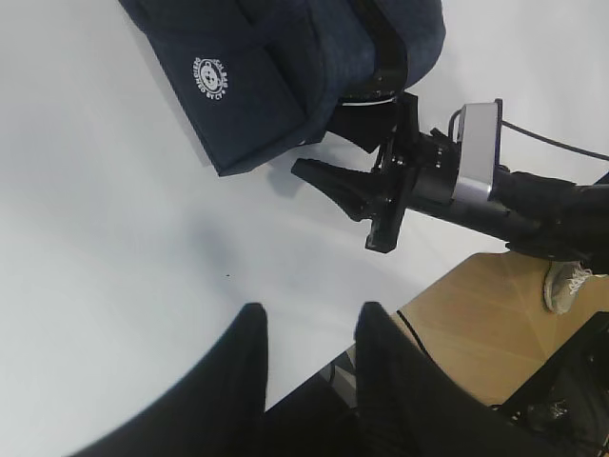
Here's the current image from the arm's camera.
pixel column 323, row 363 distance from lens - 45.7 centimeters
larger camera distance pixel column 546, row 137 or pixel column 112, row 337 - pixel column 546, row 137
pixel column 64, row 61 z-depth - 37.4 centimeters
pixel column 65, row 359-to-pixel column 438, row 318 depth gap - 95.2 centimeters
